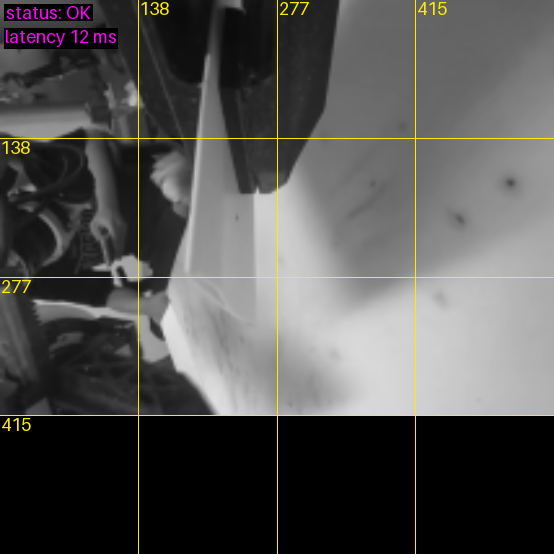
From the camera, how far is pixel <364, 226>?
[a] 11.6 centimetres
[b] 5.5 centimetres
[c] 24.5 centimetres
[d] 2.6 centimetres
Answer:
a
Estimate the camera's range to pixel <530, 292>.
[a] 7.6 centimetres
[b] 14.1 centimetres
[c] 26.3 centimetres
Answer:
a
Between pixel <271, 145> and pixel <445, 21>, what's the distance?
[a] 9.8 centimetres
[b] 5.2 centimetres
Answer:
b
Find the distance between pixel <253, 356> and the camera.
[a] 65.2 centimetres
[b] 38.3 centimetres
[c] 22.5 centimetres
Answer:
c
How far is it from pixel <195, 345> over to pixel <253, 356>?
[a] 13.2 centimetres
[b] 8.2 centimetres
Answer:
a
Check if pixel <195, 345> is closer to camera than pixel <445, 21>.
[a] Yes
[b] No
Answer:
b
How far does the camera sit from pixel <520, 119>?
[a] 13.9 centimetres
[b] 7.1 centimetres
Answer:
b
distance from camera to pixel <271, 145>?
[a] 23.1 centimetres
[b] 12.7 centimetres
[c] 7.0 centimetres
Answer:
c
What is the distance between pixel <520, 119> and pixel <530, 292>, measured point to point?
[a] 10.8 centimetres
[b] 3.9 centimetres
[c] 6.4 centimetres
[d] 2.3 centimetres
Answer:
b
